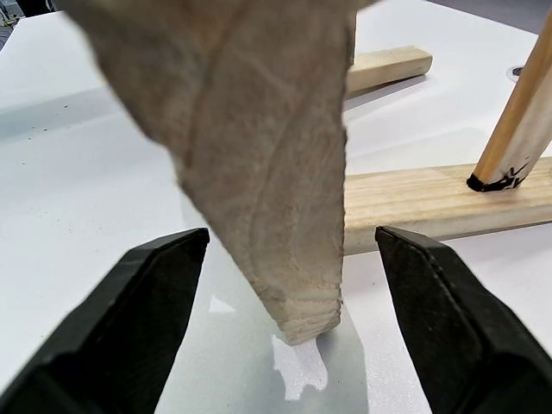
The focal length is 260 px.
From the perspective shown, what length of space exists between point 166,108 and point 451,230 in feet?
0.533

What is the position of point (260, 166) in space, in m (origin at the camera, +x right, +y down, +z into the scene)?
(-0.005, -0.012, 0.060)

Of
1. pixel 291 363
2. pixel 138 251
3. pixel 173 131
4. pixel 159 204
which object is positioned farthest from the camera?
pixel 159 204

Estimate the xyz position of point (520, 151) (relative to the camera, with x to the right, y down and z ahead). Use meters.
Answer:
(0.128, -0.037, 0.139)

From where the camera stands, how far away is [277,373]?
4.81 inches

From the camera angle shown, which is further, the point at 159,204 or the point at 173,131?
the point at 159,204

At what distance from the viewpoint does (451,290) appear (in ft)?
0.193

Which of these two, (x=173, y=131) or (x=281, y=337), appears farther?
(x=281, y=337)

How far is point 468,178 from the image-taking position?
0.523ft

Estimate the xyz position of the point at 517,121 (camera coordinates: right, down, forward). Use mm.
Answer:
(114, -48, 126)

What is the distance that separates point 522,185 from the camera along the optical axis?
0.159 m

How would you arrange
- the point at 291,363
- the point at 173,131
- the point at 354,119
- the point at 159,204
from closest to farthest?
the point at 173,131, the point at 291,363, the point at 159,204, the point at 354,119

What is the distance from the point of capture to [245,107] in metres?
0.051

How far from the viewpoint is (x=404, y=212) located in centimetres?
14.4

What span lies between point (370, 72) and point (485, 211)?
0.190 meters

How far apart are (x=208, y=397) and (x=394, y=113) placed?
10.66 inches

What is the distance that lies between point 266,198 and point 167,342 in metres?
0.049

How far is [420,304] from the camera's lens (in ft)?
0.229

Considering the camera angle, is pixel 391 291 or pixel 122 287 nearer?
pixel 122 287

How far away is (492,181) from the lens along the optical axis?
15.0cm

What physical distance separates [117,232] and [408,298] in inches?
6.76

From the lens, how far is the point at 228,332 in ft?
0.441

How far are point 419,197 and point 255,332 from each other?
0.118m
